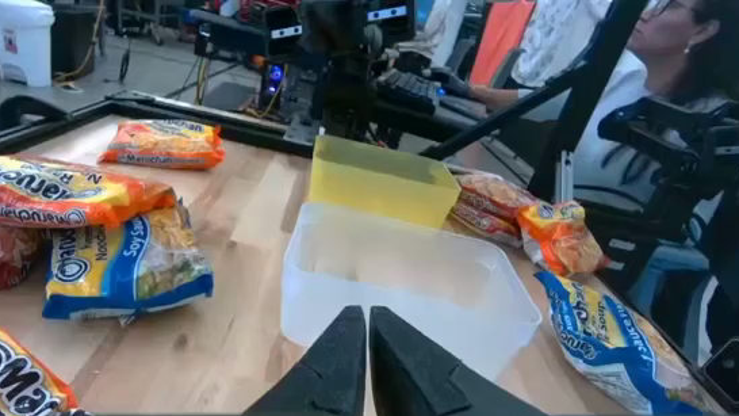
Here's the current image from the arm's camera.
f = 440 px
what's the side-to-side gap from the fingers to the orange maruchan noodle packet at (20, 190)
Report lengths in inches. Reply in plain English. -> To be in line with the orange maruchan noodle packet at (20, 190), the fingertips should slide 8.6 in to the left.
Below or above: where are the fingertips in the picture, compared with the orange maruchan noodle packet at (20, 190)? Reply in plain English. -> The fingertips appear below the orange maruchan noodle packet at (20, 190) in the picture.
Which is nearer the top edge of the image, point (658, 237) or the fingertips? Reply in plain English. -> Point (658, 237) is closer to the top edge than the fingertips.
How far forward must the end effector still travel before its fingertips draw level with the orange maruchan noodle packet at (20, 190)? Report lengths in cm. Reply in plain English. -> Along the tool axis, the orange maruchan noodle packet at (20, 190) sits beyond the tool tip by 19.4 cm.
